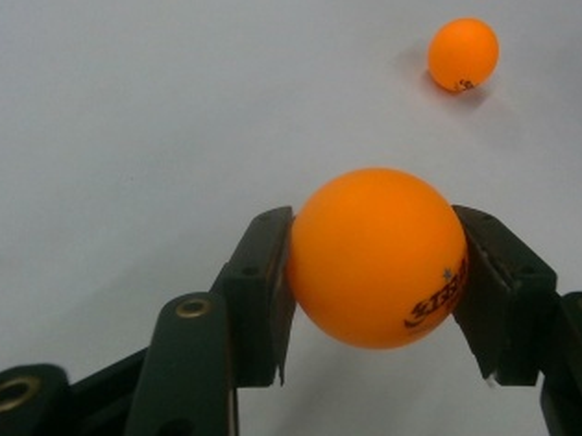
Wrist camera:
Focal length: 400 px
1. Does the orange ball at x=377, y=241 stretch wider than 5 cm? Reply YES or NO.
NO
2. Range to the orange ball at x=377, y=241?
It's roughly 66 mm from the lens.
